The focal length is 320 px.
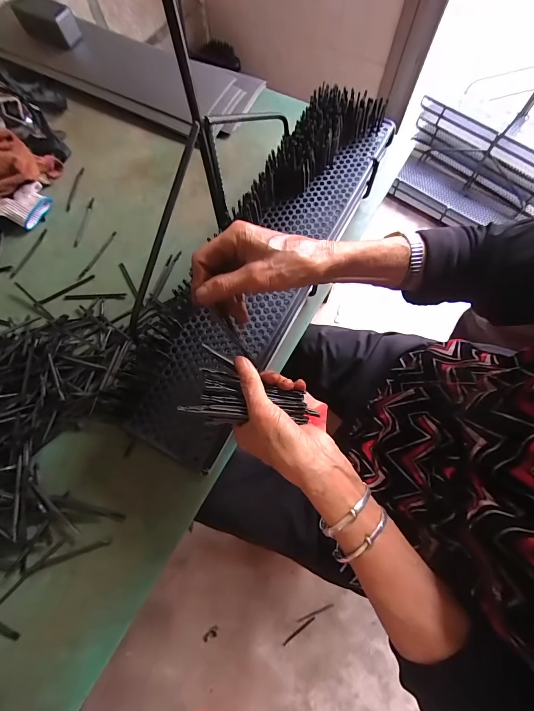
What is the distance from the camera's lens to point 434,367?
1.396 feet

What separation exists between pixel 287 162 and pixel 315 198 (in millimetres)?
62

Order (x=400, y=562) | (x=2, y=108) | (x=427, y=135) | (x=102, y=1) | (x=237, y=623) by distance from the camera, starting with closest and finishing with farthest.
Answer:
(x=400, y=562) < (x=2, y=108) < (x=237, y=623) < (x=102, y=1) < (x=427, y=135)

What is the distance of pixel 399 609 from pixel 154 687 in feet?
3.066

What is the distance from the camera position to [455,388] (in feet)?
1.182

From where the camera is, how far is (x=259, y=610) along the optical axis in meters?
0.897

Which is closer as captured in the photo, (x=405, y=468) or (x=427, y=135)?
(x=405, y=468)

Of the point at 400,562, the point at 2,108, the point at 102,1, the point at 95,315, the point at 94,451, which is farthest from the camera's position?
the point at 102,1

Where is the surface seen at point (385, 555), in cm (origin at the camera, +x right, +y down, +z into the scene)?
(9.5, 16.1, 26.3)

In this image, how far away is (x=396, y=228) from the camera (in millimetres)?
1325

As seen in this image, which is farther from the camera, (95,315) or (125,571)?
(95,315)

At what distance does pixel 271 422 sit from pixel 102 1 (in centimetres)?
159.8

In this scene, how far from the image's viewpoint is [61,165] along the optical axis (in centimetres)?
61.9

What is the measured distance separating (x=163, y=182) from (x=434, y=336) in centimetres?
99.7

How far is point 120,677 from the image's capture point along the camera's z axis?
820 millimetres

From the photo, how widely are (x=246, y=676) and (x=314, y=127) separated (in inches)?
47.84

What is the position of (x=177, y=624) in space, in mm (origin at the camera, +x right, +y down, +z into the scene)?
(-241, 723, 874)

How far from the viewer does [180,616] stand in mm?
882

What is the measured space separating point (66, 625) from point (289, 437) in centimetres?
37.3

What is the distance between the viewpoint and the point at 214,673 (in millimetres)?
837

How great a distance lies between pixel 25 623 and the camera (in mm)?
385

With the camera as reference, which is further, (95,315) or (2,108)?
(2,108)

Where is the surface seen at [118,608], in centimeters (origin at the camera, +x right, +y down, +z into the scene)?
(-17.7, 30.1, 38.7)
